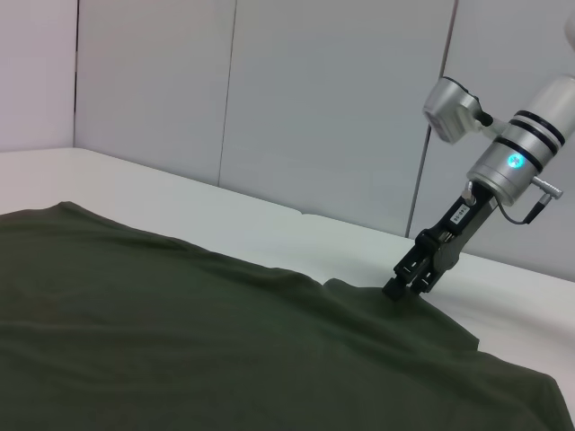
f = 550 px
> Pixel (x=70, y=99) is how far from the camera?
1.171 meters
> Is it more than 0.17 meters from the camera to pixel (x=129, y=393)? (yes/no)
yes
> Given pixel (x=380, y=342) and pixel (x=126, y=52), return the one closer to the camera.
pixel (x=380, y=342)
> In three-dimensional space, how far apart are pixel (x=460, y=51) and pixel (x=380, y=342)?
0.508 meters
